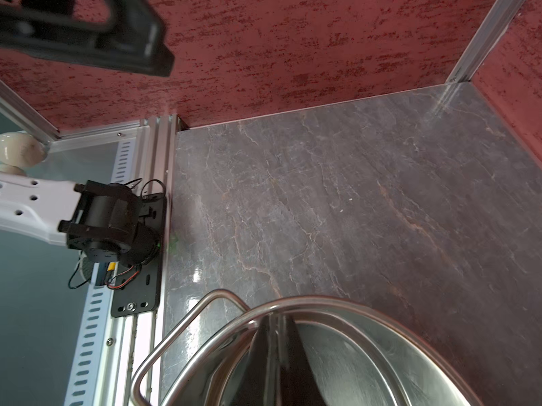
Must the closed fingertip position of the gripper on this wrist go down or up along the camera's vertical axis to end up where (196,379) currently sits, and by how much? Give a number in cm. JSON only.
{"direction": "down", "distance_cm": 9.2}

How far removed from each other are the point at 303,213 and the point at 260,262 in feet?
0.366

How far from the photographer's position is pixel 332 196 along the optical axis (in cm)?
42.5

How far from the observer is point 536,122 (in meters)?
0.446

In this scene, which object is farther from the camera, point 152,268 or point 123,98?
point 123,98

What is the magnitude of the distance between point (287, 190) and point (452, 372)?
1.056 ft

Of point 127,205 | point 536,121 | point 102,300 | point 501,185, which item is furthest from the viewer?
point 536,121

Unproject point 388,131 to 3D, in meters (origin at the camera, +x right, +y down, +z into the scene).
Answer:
(0.253, -0.144, 0.484)

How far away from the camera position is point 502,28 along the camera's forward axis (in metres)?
0.468

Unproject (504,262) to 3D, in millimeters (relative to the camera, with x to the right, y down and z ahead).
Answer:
(367, 87, 354)

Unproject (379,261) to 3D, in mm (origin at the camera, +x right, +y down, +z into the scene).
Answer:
(176, 87, 369)

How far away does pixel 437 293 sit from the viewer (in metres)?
0.342

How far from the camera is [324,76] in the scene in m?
0.530

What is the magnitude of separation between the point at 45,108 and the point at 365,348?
2.452ft

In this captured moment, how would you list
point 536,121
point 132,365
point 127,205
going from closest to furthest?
1. point 127,205
2. point 132,365
3. point 536,121

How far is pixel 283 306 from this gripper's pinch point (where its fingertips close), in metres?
0.104

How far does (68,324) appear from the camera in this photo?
360mm

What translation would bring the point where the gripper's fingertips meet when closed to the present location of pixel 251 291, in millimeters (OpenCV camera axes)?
(-33, 81, 267)

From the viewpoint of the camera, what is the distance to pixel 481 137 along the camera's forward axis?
460mm

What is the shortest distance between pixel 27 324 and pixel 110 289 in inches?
4.96

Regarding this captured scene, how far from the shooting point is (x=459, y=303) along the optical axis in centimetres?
33.4

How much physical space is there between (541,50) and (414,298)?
505mm

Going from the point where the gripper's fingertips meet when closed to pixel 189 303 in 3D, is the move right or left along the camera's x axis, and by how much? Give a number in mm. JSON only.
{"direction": "left", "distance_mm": 129}

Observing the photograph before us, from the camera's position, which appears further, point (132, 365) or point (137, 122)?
point (137, 122)

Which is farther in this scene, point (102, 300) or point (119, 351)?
point (102, 300)

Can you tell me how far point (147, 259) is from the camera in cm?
38.0

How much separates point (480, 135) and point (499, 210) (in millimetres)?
163
